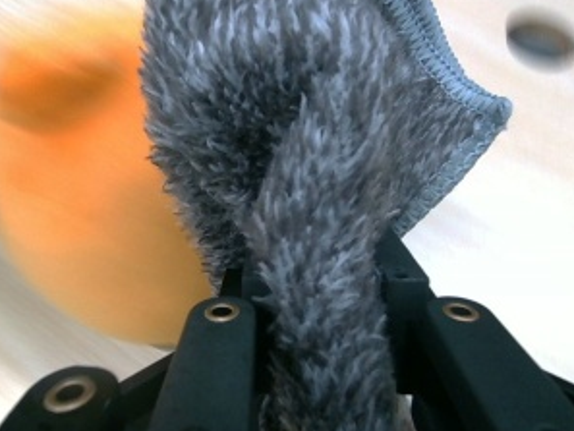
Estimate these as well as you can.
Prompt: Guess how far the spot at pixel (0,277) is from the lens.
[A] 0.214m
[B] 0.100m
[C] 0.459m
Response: A

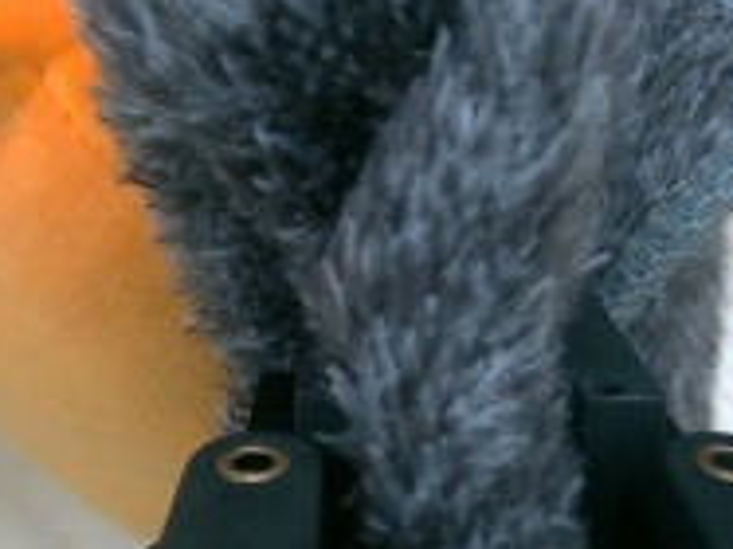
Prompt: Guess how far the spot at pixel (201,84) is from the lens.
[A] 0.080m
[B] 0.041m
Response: A

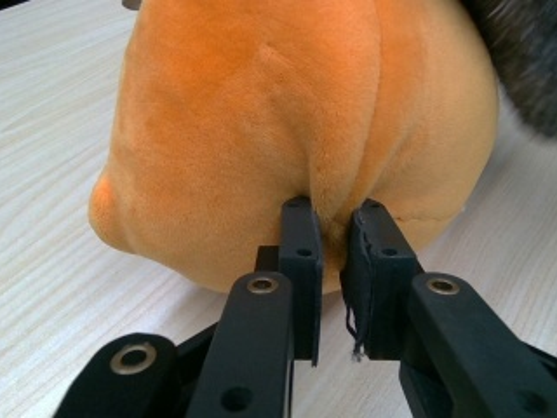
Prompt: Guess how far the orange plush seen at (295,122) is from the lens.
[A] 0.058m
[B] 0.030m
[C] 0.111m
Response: C

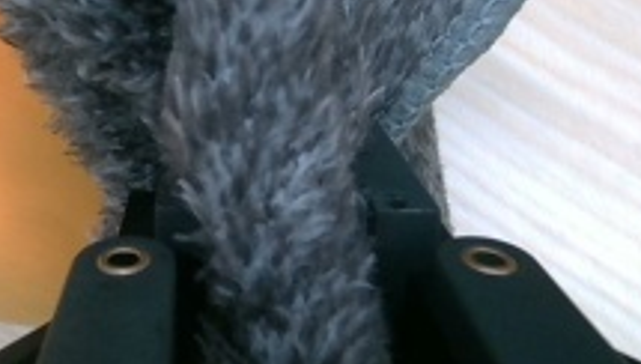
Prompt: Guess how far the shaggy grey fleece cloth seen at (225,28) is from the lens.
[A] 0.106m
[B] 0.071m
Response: B

